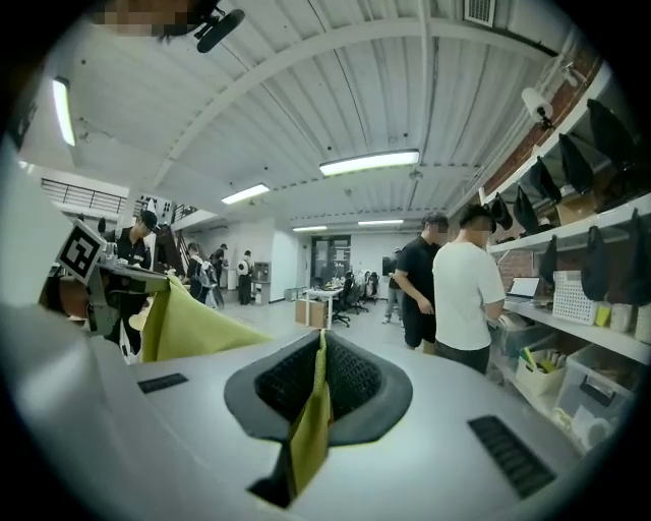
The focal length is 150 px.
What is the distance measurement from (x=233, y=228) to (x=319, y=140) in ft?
16.005

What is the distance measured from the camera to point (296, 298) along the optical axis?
17.512 feet

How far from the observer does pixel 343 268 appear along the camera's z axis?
4685 mm

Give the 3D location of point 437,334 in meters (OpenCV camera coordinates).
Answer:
(0.740, 0.514, 0.812)

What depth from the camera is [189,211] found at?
549.1cm

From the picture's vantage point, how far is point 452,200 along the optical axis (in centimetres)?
291.5

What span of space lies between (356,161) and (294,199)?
233.2cm

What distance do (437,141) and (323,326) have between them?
356.3 centimetres

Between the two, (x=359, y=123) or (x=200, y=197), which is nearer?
(x=359, y=123)

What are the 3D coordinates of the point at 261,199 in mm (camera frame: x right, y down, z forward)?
(-1561, -1389, 3503)

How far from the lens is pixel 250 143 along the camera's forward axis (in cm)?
172.7

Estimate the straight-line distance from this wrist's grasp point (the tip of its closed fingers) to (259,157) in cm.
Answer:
268.9

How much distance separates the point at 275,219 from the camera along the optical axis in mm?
4696

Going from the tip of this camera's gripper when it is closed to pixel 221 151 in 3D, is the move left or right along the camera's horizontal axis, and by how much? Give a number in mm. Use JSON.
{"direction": "left", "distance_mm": 1548}

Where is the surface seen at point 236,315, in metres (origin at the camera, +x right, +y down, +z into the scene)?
(-2.062, 1.389, 3.146)

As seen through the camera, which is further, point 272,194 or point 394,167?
point 272,194

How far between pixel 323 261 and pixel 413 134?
4.724 meters

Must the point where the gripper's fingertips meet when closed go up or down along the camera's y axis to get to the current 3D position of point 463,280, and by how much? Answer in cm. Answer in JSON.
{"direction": "down", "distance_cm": 8.2}

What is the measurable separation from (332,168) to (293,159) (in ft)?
2.567

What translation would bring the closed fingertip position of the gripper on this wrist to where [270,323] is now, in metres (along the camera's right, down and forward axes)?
(-1.155, 1.355, 2.872)

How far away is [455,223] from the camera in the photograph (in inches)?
113.03

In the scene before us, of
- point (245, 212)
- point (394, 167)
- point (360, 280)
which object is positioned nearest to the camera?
point (394, 167)

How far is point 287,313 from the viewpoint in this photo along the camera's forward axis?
12.062ft

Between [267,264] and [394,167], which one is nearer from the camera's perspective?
[394,167]

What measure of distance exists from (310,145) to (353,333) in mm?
3189

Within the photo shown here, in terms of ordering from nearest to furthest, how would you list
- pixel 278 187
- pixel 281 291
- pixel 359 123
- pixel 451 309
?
pixel 451 309 → pixel 359 123 → pixel 278 187 → pixel 281 291

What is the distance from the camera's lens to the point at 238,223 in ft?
17.016
